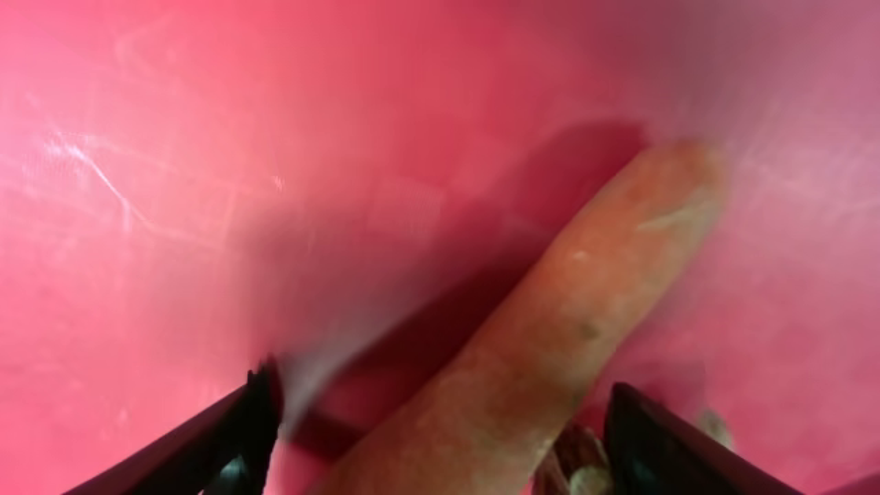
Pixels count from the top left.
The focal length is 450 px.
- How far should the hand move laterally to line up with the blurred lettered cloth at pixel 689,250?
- The camera can't see the blurred lettered cloth from here.
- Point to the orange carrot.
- 552,343
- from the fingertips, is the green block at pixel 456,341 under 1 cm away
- I can't answer that: there isn't a green block in the photo.
